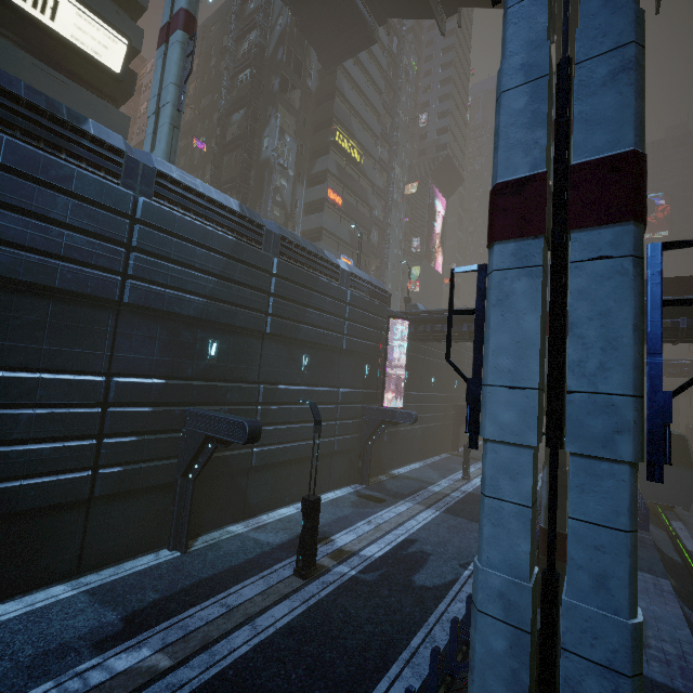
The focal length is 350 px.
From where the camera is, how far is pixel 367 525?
15758 mm

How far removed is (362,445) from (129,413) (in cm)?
1413

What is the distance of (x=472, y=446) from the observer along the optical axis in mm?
6207

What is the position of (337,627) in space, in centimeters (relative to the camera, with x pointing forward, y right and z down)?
(912, -24, 740)

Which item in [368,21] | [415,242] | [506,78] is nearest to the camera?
[506,78]

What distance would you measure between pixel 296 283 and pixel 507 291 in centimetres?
1289

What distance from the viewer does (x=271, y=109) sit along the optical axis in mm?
31141

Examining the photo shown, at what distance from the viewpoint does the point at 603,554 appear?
4.79 m

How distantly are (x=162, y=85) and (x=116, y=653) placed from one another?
20277 millimetres

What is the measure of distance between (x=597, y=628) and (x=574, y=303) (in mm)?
4522

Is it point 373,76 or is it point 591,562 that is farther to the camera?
point 373,76

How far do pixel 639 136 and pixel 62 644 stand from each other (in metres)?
14.9

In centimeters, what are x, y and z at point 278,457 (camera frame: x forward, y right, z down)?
(1655, -323, 530)

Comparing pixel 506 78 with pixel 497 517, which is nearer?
pixel 497 517

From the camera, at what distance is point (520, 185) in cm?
598

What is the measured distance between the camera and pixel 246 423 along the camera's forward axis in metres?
10.7

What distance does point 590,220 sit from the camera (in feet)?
17.4

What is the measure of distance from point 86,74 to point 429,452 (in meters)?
36.7

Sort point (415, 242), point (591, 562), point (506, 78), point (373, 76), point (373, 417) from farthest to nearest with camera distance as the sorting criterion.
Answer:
point (415, 242)
point (373, 76)
point (373, 417)
point (506, 78)
point (591, 562)

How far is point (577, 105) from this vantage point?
18.5ft

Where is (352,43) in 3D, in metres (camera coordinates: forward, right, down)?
(32.28, 0.55, -28.20)

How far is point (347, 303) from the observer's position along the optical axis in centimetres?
2112

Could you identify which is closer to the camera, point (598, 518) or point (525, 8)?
point (598, 518)
